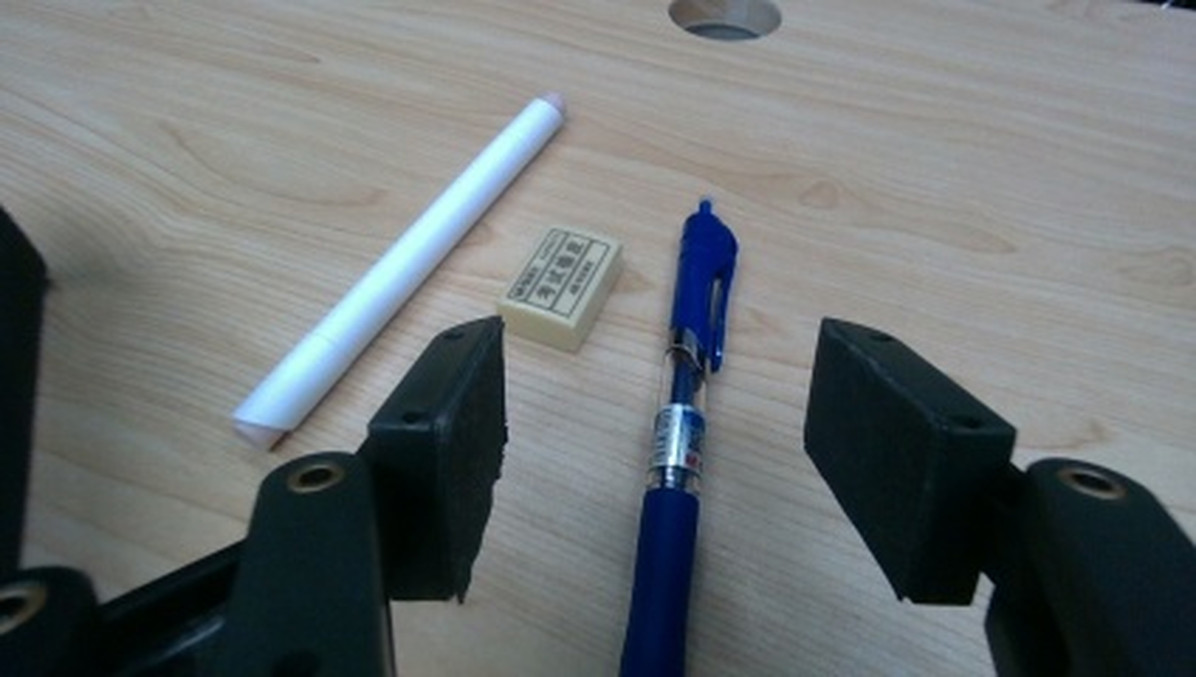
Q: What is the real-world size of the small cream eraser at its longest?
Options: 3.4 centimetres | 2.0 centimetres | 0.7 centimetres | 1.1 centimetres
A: 3.4 centimetres
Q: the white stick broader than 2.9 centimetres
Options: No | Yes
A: No
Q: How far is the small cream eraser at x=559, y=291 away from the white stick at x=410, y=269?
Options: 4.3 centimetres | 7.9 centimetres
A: 4.3 centimetres
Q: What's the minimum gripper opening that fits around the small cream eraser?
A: 2.3 centimetres
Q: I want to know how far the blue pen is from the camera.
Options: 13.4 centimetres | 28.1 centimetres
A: 13.4 centimetres
